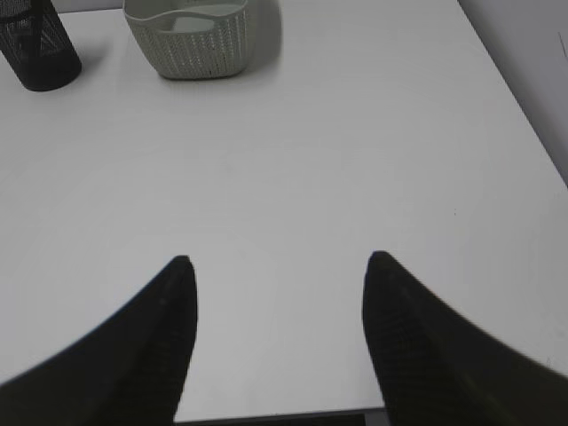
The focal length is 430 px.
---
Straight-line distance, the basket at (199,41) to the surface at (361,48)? roughly 20.7 cm
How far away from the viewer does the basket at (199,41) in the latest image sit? roughly 48.9 cm
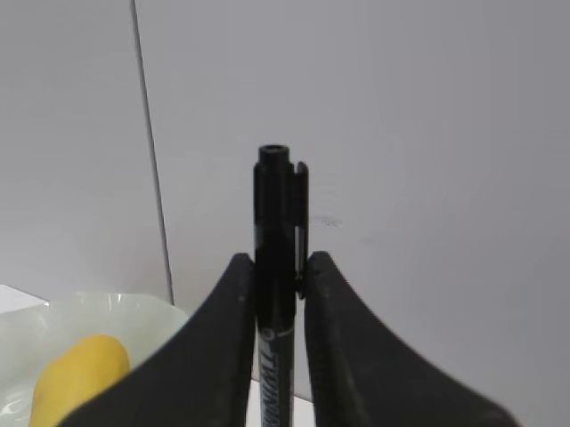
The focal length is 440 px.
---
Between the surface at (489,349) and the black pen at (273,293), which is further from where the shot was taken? the surface at (489,349)
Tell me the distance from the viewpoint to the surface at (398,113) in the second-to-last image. roughly 48.4 cm
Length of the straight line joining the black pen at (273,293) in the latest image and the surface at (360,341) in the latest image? roughly 3.6 cm
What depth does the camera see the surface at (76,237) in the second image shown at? roughly 41.1 cm
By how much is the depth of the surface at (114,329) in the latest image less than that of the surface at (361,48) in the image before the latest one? 17.8 cm
